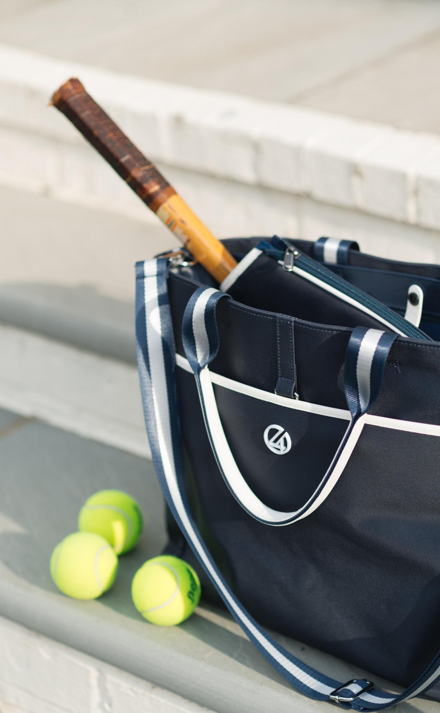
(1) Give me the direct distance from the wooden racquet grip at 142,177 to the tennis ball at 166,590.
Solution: roughly 40.7 centimetres
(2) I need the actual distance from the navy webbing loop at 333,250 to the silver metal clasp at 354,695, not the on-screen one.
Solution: roughly 42.0 centimetres
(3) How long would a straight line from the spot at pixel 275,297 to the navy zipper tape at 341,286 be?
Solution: roughly 7.1 centimetres
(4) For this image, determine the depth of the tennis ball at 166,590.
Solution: roughly 113.1 centimetres
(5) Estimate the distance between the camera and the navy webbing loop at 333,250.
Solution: roughly 112.1 centimetres
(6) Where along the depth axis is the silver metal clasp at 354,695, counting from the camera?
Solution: roughly 104.4 centimetres
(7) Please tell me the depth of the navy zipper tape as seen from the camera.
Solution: roughly 104.4 centimetres
